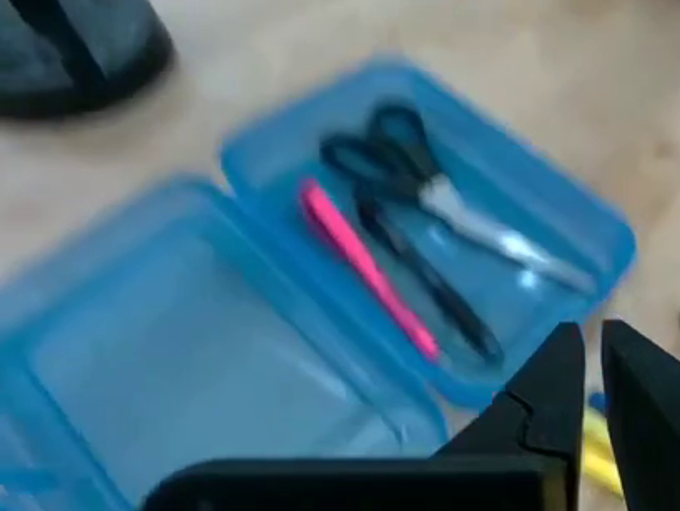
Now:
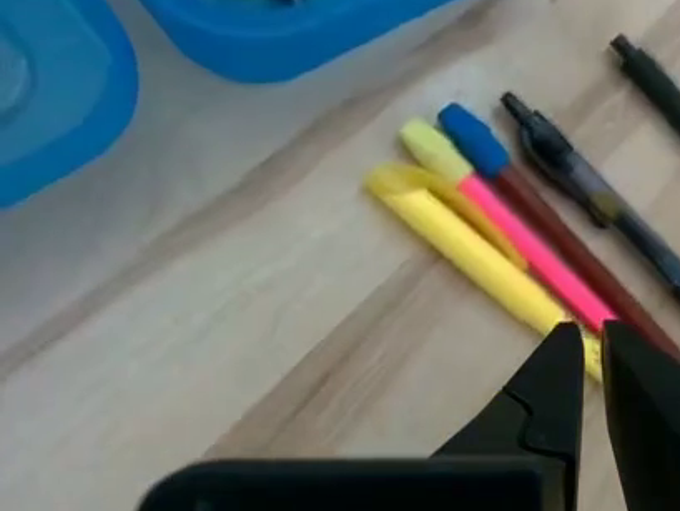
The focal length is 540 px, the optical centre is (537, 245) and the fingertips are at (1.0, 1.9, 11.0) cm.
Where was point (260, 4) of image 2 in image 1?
[481, 364]
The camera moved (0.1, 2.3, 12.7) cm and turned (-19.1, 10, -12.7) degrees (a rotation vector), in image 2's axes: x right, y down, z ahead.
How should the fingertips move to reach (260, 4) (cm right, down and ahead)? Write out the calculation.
Same point in image 1: (481, 364)
Lens distortion: small
With the camera's turn undone = (481, 364) rotated by (19.1, -10, 12.7) degrees = (379, 157)
Parallax in y = 157 - 4 = 153 px
Pixels from centre = 157 - 245 = -88 px
Depth = (focal length * move down - pixels from centre * move ahead) / parallax = (540 * 2.3 - (-88) * 12.7) / 153 = (1242 - (-1117.6)) / 153 = 2359.6 / 153 = 15.4 cm
Right of the camera: about -8.0 cm
Down from the camera: about -7.0 cm
From the fingertips = (right, down, depth) - fingertips = (-8.0, -7.0, 15.4) - (1.0, 1.9, 11.0) = (-9.0, -8.9, 4.4) cm
Between the fingers? no
